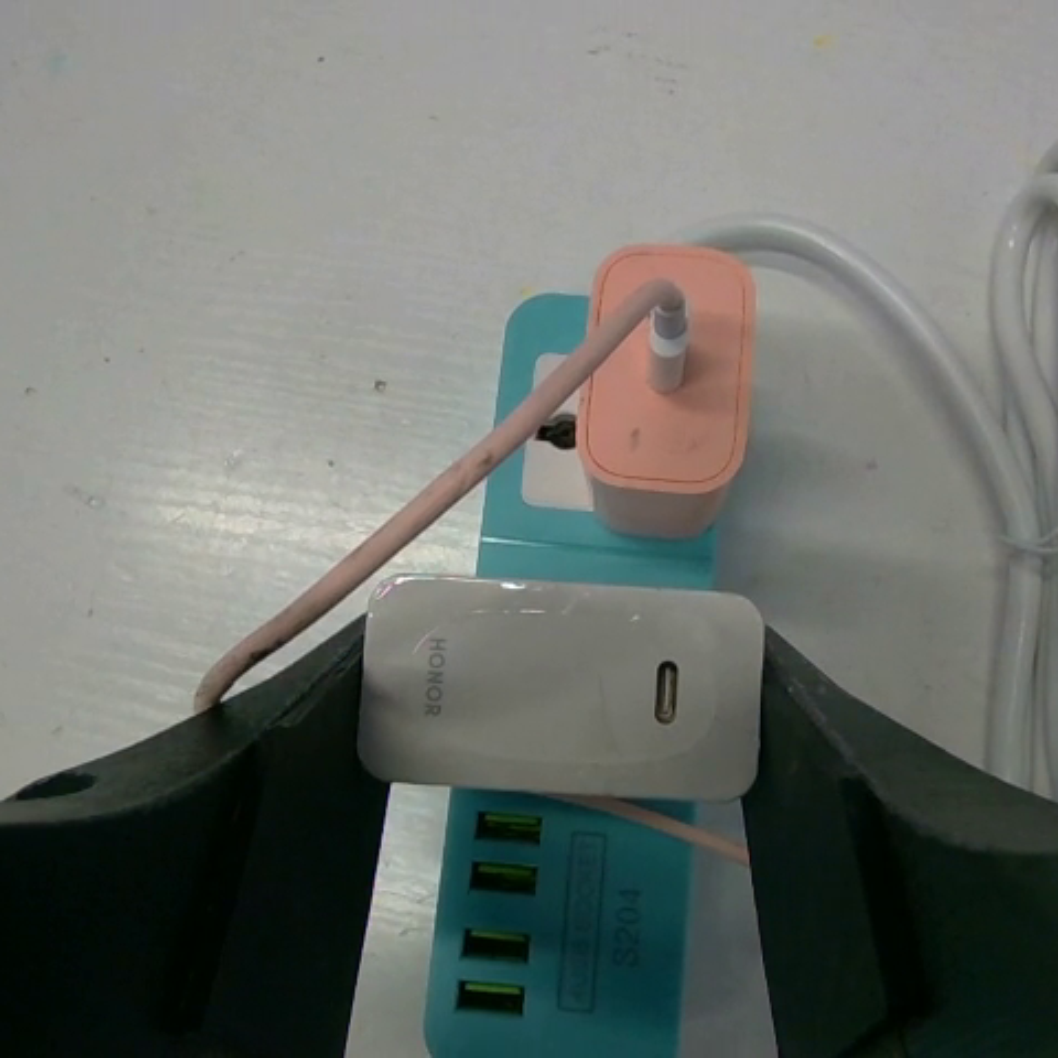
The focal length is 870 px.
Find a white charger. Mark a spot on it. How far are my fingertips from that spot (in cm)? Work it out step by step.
Where the fingertips would meet: at (573, 637), depth ≈ 14.9 cm
White charger: at (501, 684), depth ≈ 11.7 cm
Forward = object depth − fingertip depth = 11.7 − 14.9 = -3.2 cm
Right of the fingertips ≈ -0.8 cm
Down from the fingertips ≈ 0.3 cm
Straight-line distance = √(forward² + right² + down²) = √((-3.2)² + (-0.8)² + 0.3²) = 3.3 cm
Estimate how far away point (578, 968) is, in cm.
16.3
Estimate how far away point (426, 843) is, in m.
0.196
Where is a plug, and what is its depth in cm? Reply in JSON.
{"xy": [662, 424], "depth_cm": 13.9}
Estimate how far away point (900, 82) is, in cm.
23.3
